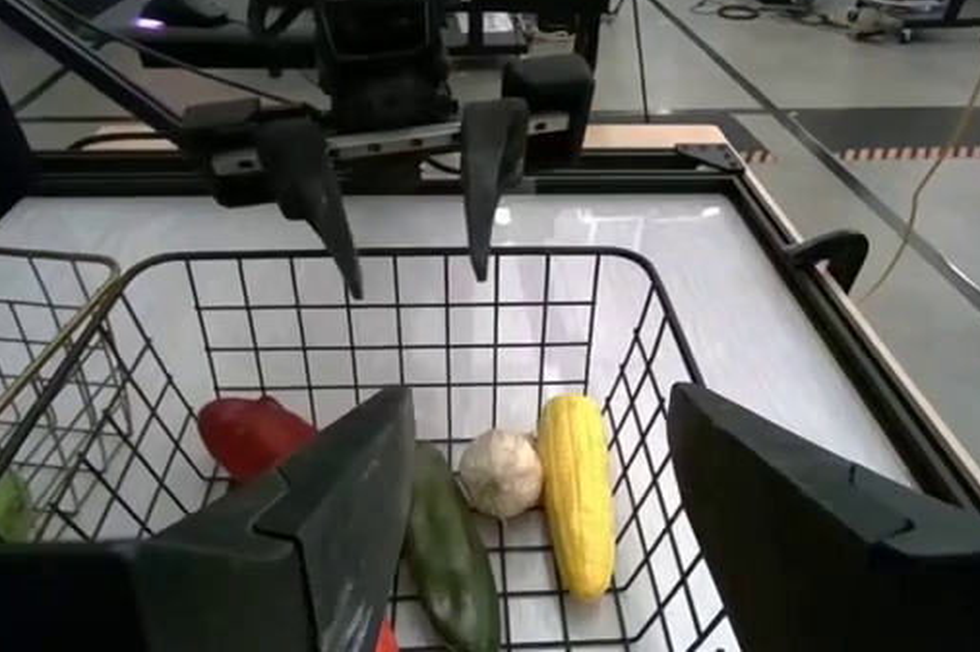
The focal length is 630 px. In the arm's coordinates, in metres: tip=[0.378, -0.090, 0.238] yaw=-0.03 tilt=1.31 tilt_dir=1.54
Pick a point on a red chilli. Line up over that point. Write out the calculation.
Red chilli: at (254, 432)
Spot straight below the gripper: below the picture
Error right in the picture: about -0.127 m
Error up in the picture: about 0.151 m
Picture right, in the arm's axes = (cos(yaw), sin(yaw)) = (cos(-0.03), sin(-0.03)) = (1.000, -0.030)
Picture up, in the arm's axes = (-sin(yaw), cos(yaw)) = (0.030, 1.000)
Move = error right * picture right + error up * picture up = -0.127 * (1.000, -0.030) + 0.151 * (0.030, 1.000) = (-0.122, 0.155) m
Target = tip + move = (0.378, -0.090) + (-0.122, 0.155) = (0.256, 0.065) m
Distance to move = sqrt((-0.122)^2 + 0.155^2) = 0.197 m
Lined up to begin with (within 0.02 m)? 0.197 >= 0.02, so no
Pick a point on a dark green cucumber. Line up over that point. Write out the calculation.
Dark green cucumber: at (444, 550)
Spot straight below the gripper: below the picture
Error right in the picture: about -0.024 m
Error up in the picture: about 0.106 m
Picture right, in the arm's axes = (cos(yaw), sin(yaw)) = (cos(-0.03), sin(-0.03)) = (1.000, -0.030)
Picture up, in the arm's axes = (-sin(yaw), cos(yaw)) = (0.030, 1.000)
Move = error right * picture right + error up * picture up = -0.024 * (1.000, -0.030) + 0.106 * (0.030, 1.000) = (-0.021, 0.107) m
Target = tip + move = (0.378, -0.090) + (-0.021, 0.107) = (0.357, 0.017) m
Distance to move = sqrt((-0.021)^2 + 0.107^2) = 0.109 m
Lined up to begin with (within 0.02 m)? 0.109 >= 0.02, so no
